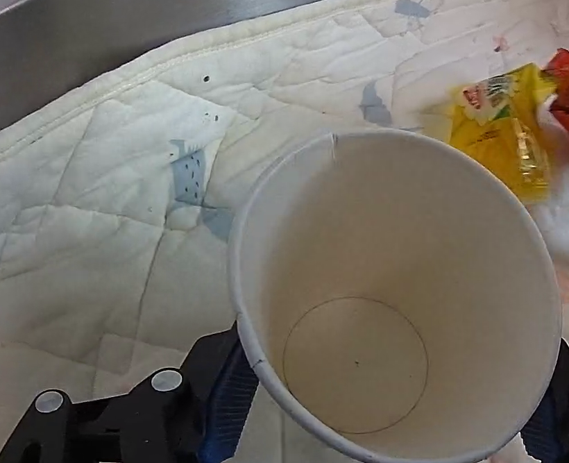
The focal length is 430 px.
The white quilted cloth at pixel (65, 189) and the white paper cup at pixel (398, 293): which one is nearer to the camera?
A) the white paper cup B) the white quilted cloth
A) the white paper cup
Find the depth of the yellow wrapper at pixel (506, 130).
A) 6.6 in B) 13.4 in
A) 6.6 in
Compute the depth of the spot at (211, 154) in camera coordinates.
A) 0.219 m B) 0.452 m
A) 0.219 m
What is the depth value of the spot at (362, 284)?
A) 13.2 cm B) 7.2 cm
A) 13.2 cm
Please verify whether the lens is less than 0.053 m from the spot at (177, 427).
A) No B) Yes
A) No
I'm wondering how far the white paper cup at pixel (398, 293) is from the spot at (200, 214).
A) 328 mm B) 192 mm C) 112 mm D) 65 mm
C) 112 mm
